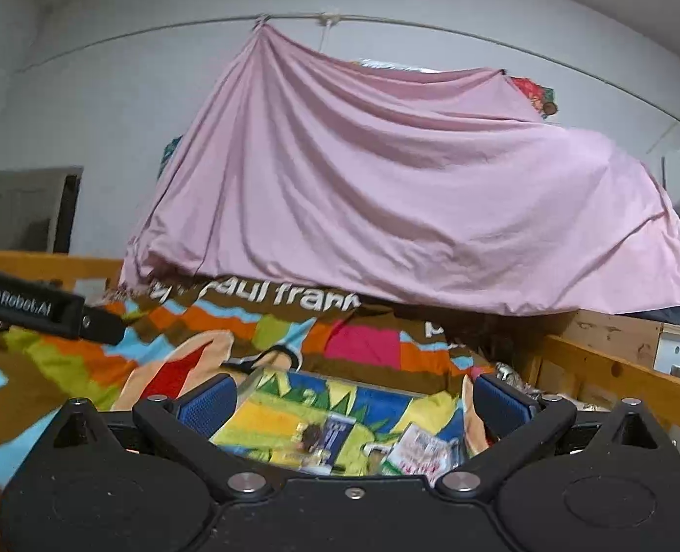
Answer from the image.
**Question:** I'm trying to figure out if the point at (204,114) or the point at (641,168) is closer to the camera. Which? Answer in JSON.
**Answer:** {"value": "point at (641,168)"}

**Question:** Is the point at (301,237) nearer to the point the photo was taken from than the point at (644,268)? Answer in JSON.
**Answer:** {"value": false}

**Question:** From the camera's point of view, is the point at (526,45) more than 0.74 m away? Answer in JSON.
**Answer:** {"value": true}

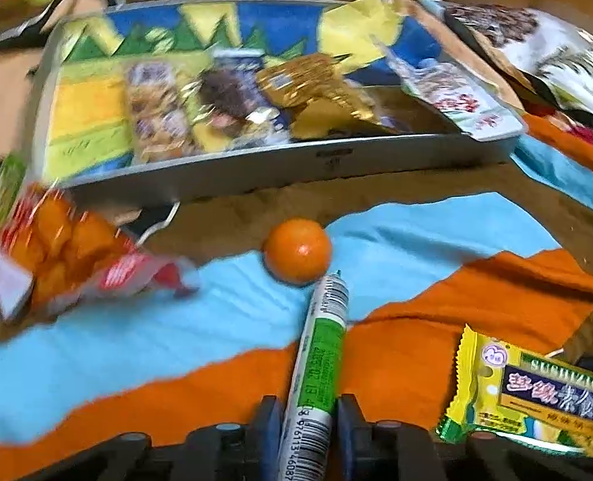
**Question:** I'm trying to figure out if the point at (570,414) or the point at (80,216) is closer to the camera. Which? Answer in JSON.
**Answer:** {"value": "point at (570,414)"}

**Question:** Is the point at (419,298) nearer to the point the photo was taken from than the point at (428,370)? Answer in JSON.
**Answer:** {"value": false}

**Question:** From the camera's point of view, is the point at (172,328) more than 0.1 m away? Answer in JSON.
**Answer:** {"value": true}

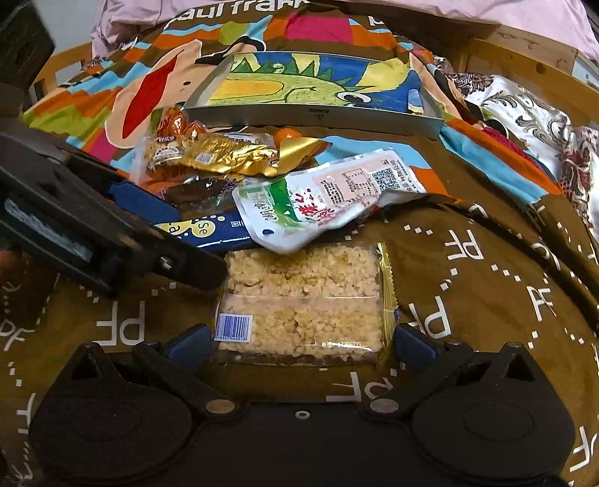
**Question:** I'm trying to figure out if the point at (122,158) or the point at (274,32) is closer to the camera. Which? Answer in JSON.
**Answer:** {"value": "point at (122,158)"}

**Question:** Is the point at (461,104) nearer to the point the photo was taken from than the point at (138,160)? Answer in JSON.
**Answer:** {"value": false}

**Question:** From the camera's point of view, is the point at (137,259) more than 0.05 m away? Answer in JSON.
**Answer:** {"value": true}

